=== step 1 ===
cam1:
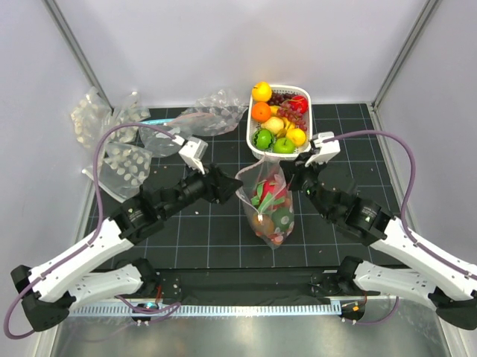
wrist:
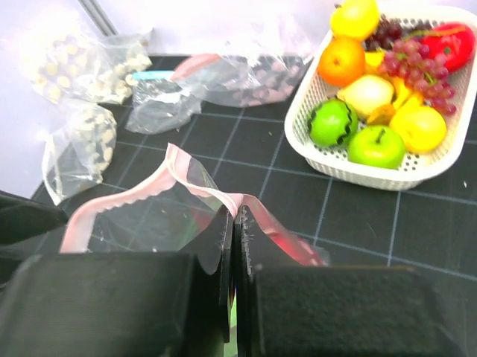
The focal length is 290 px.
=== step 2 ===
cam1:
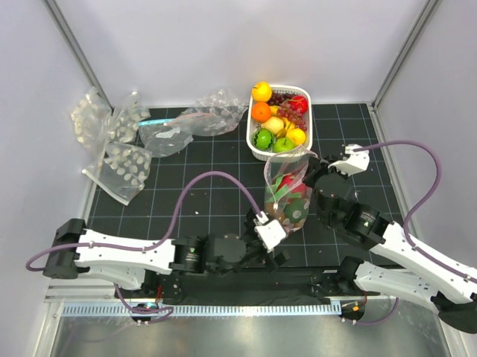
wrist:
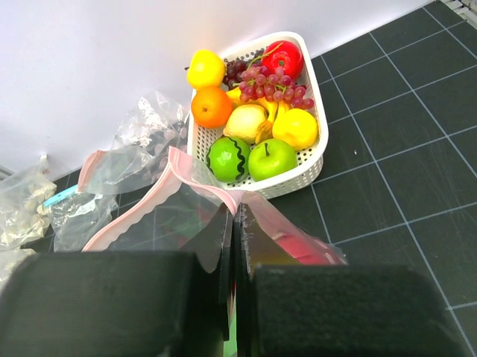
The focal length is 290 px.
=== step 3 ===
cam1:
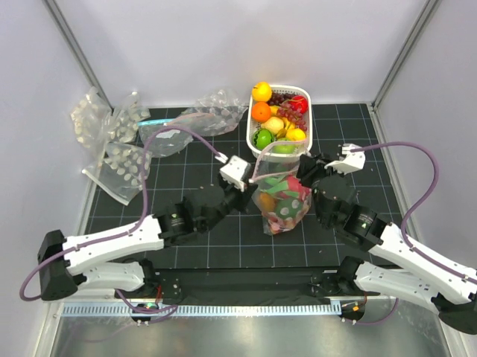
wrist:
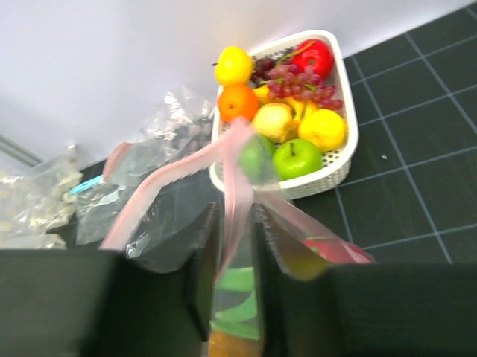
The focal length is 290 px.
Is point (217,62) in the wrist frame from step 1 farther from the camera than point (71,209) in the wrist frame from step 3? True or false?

false

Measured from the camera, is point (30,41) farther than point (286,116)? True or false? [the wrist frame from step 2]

true

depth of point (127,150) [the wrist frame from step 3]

525 mm

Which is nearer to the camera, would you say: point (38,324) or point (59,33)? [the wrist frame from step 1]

point (38,324)

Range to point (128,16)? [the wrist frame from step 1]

770 mm

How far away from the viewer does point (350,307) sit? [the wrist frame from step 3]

34 mm

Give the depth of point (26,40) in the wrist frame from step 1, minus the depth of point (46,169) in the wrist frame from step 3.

-99 mm

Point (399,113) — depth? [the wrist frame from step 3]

484 mm

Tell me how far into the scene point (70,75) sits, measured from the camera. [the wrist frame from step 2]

619 mm

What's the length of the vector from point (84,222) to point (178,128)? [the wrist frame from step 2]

303 mm

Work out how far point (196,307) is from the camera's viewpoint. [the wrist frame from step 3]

83 mm

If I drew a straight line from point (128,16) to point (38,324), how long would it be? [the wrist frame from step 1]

909 mm

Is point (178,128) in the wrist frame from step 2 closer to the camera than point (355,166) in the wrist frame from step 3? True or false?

false

